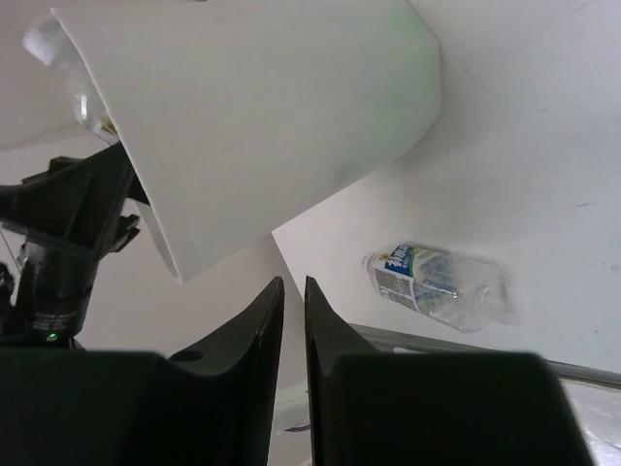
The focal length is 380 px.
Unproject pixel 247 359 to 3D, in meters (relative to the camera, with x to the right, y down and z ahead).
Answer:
(-0.011, 0.022, 0.069)

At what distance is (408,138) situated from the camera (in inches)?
14.67

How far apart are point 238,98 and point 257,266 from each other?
2.689 feet

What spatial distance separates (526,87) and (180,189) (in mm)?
271

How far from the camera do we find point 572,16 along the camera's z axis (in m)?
0.251

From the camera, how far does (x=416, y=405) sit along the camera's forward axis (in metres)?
0.031

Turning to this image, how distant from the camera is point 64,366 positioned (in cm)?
3.3

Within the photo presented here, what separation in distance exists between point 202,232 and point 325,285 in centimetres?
57.8

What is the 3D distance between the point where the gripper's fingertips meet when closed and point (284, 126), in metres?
0.154

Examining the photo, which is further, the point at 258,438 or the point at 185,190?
the point at 185,190

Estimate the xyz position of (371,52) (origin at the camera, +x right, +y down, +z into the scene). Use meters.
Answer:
(0.049, -0.151, 0.306)

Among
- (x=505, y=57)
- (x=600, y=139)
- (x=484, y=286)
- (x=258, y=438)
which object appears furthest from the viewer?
(x=484, y=286)

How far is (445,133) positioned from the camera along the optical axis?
0.381 m

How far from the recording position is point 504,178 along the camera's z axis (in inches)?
13.60

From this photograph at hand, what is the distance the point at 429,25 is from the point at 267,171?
0.709 feet

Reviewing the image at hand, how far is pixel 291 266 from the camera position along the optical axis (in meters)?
0.963

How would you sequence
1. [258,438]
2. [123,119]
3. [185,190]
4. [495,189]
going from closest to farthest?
[258,438], [123,119], [185,190], [495,189]

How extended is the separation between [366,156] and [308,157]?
7.1 cm

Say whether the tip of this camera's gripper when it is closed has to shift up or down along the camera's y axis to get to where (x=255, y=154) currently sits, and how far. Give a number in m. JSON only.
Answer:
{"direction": "up", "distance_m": 0.074}

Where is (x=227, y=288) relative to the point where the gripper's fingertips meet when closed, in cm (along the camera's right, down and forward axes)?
(-21.3, 11.5, 85.3)

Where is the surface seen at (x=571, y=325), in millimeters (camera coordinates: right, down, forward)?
(242, 80, 349)

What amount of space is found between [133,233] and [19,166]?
74.3 centimetres

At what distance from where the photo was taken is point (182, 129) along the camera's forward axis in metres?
0.231

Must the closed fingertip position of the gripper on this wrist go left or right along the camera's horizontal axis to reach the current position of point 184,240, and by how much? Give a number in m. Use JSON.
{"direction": "left", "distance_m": 0.078}

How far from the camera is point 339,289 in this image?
769mm

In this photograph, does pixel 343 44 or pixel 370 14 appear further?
pixel 370 14

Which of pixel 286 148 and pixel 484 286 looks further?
pixel 484 286
